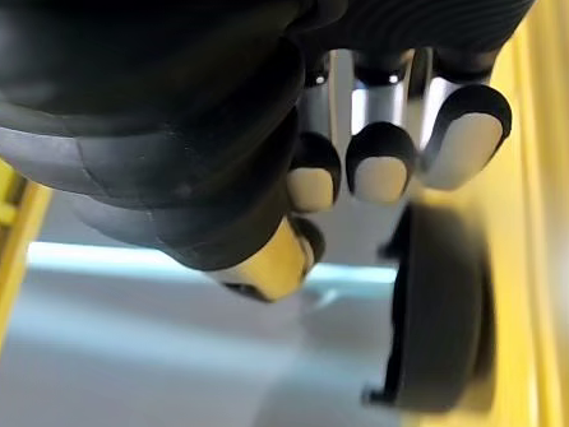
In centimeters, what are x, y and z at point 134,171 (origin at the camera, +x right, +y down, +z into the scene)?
(-2.3, -0.7, 6.1)

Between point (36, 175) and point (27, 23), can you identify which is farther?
point (36, 175)

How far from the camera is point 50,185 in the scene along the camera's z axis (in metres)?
0.067

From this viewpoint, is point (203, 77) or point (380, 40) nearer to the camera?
point (203, 77)

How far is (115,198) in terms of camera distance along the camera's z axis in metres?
0.066

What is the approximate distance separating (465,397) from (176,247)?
267 mm

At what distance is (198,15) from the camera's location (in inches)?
1.92

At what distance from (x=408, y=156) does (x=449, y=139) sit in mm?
15

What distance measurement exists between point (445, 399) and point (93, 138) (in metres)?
0.278

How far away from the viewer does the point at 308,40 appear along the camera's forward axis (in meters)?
0.090

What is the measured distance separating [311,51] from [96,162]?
0.196 ft

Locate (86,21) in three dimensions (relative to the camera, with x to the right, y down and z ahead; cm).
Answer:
(-2.2, -2.1, 4.4)

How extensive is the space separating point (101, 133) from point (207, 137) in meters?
0.015

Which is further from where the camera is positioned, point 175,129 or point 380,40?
point 380,40

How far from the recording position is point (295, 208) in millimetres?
127

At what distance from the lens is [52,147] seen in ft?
0.197

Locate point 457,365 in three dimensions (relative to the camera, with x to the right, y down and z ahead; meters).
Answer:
(0.117, 0.103, 0.256)

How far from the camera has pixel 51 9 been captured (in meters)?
0.043

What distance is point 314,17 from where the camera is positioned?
0.221 feet

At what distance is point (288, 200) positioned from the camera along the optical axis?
0.120 metres

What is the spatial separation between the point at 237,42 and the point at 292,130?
32mm
